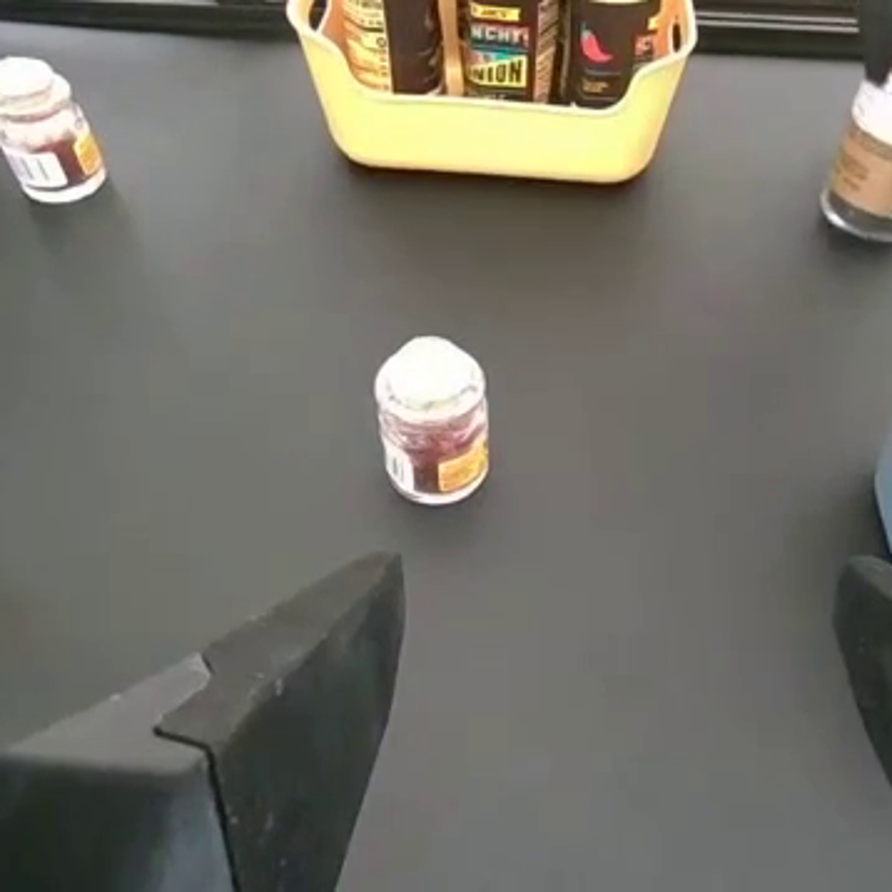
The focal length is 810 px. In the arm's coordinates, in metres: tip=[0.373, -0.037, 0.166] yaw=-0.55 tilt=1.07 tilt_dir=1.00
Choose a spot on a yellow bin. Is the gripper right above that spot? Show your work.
Yellow bin: at (444, 133)
Where the gripper would land: (569, 884)
Error right in the image: about -0.064 m
Error up in the image: about 0.342 m
Image right, in the arm's axes = (cos(yaw), sin(yaw)) = (cos(-0.55), sin(-0.55)) = (0.853, -0.523)
Image up, in the arm's axes = (-sin(yaw), cos(yaw)) = (0.523, 0.853)
Move = error right * image right + error up * image up = -0.064 * (0.853, -0.523) + 0.342 * (0.523, 0.853) = (0.124, 0.325) m
Target = tip + move = (0.373, -0.037) + (0.124, 0.325) = (0.497, 0.288) m
Length of the move = sqrt(0.124^2 + 0.325^2) = 0.348 m
Lined up (within 0.02 m)? 0.348 >= 0.02, so no
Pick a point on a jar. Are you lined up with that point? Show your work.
Jar: at (429, 379)
Where the gripper would land: (569, 884)
Error right in the image: about -0.050 m
Error up in the image: about 0.143 m
Image right, in the arm's axes = (cos(yaw), sin(yaw)) = (cos(-0.55), sin(-0.55)) = (0.853, -0.523)
Image up, in the arm's axes = (-sin(yaw), cos(yaw)) = (0.523, 0.853)
Move = error right * image right + error up * image up = -0.050 * (0.853, -0.523) + 0.143 * (0.523, 0.853) = (0.032, 0.148) m
Target = tip + move = (0.373, -0.037) + (0.032, 0.148) = (0.405, 0.111) m
Length of the move = sqrt(0.032^2 + 0.148^2) = 0.151 m
Lined up (within 0.02 m)? 0.151 >= 0.02, so no
